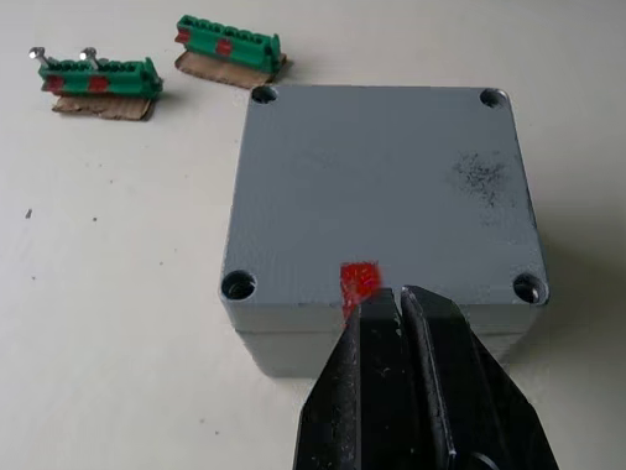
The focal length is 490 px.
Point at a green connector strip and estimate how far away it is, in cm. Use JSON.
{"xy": [256, 51], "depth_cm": 21.9}
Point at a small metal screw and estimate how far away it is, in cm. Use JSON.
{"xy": [88, 55], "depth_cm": 20.2}
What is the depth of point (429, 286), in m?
0.111
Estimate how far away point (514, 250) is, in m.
0.119
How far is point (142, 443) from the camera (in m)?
0.152
